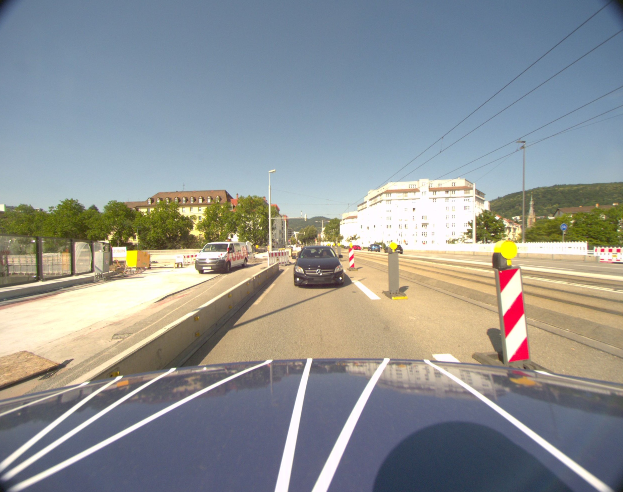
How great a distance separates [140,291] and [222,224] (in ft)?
191

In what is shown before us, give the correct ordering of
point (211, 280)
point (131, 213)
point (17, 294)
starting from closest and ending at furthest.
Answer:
point (17, 294) < point (211, 280) < point (131, 213)

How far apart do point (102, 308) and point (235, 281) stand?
494 centimetres

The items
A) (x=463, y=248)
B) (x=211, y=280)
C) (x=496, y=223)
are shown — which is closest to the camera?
(x=211, y=280)

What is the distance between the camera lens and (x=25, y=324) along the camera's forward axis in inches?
210

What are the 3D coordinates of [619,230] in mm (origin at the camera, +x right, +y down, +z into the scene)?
(69415, -3572, 51681)

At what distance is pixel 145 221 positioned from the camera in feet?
211

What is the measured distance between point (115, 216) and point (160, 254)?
146 feet

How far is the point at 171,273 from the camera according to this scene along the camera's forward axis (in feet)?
49.6

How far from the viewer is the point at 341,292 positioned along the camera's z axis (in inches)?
298

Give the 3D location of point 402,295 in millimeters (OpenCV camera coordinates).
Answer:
(2768, 1502, 6964)

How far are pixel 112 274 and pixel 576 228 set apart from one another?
81.4 meters

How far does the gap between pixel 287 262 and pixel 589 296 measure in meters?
13.8

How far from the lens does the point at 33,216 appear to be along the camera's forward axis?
69.9 metres

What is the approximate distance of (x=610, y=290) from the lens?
21.3 feet

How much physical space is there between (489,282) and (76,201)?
100 metres

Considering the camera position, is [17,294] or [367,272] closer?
[17,294]

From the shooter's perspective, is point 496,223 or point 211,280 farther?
point 496,223

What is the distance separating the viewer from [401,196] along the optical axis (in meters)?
79.2

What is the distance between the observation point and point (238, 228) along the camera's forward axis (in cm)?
7062

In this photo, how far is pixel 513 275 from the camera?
9358mm

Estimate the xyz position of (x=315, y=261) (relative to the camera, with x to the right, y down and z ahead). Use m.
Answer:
(0.14, 0.59, 8.42)

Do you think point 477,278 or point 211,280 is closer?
point 477,278
